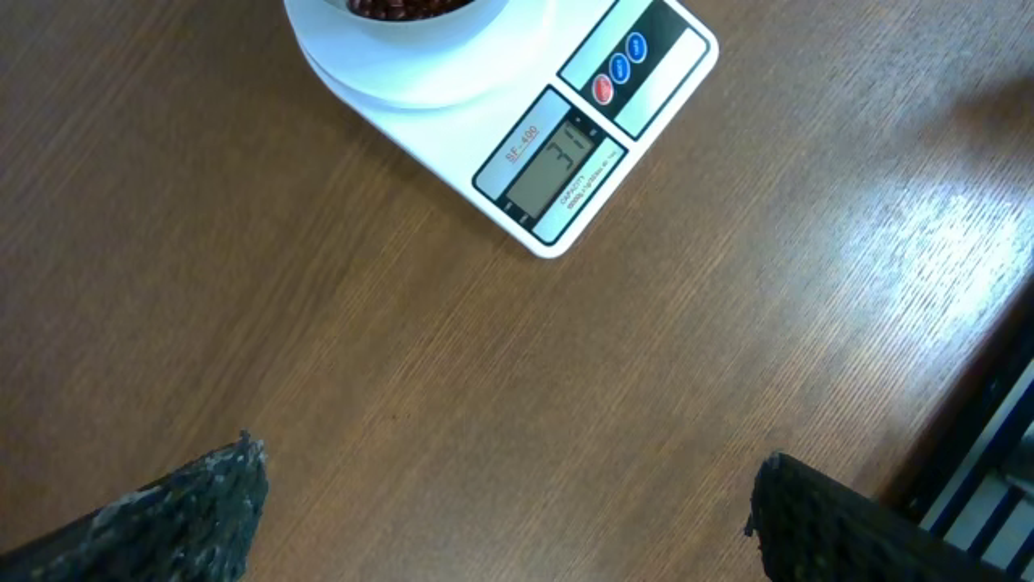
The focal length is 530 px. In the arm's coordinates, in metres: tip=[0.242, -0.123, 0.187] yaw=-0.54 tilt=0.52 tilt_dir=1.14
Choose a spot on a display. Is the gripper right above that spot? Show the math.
Display: pixel (550, 159)
Where the gripper would land: (536, 375)
Error right in the picture: about 0.007 m
Error up in the picture: about 0.116 m
Picture right, in the arm's axes = (cos(yaw), sin(yaw)) = (cos(-0.54), sin(-0.54)) = (0.858, -0.514)
Picture up, in the arm's axes = (-sin(yaw), cos(yaw)) = (0.514, 0.858)
Move = error right * picture right + error up * picture up = 0.007 * (0.858, -0.514) + 0.116 * (0.514, 0.858) = (0.066, 0.096) m
Goal = tip + move = (0.242, -0.123) + (0.066, 0.096) = (0.308, -0.027) m
Distance to move = sqrt(0.066^2 + 0.096^2) = 0.116 m
Lined up (within 0.02 m)? 0.116 >= 0.02, so no
